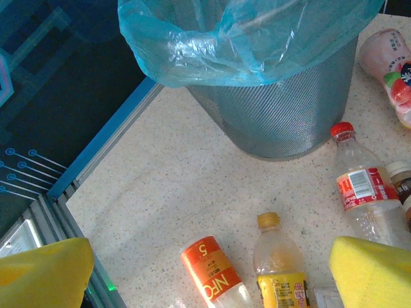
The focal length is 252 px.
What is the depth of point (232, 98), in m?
0.270
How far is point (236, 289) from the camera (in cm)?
32.5
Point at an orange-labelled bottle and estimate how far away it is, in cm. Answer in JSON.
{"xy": [208, 272], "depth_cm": 33.3}
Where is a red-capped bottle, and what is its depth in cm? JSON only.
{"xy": [360, 189], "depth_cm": 30.3}
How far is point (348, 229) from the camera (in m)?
0.340
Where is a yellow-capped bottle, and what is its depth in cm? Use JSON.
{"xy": [276, 257], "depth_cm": 31.4}
